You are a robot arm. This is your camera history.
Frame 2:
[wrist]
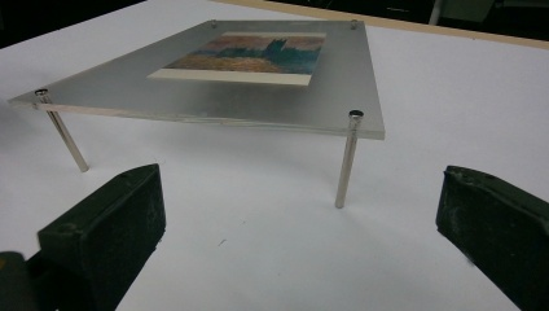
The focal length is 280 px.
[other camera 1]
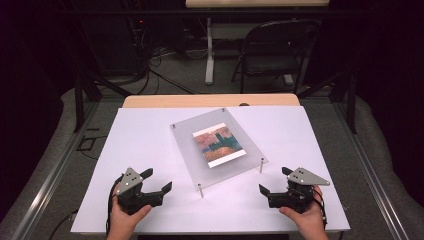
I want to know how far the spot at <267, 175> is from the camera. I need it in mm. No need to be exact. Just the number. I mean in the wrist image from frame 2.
219

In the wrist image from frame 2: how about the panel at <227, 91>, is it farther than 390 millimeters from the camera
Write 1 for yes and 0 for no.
0

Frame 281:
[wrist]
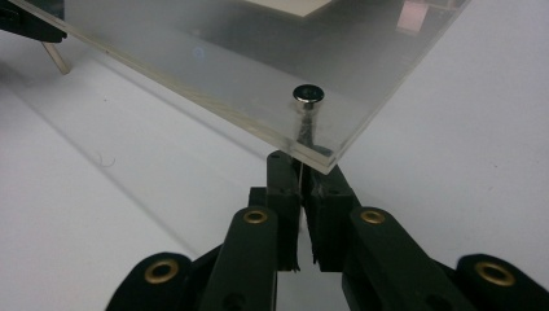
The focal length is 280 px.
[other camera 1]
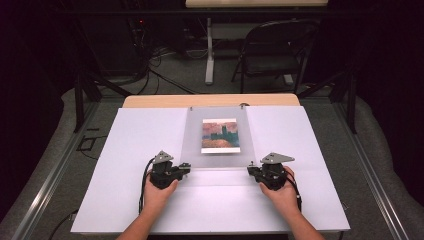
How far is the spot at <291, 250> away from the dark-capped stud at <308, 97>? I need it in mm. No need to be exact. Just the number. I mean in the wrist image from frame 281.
43

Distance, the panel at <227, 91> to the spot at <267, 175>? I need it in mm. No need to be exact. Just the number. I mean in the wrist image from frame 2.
70

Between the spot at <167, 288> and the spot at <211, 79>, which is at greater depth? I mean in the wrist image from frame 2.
spot at <211, 79>

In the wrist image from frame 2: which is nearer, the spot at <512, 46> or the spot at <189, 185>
spot at <189, 185>

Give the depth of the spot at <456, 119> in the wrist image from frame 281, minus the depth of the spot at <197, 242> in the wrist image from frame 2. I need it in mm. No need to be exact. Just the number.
-36

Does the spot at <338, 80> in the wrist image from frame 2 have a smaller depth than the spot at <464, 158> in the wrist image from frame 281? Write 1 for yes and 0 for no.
0

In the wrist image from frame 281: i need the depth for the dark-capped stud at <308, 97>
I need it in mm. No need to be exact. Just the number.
82

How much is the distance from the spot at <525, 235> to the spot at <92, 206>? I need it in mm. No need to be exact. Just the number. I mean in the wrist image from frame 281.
193

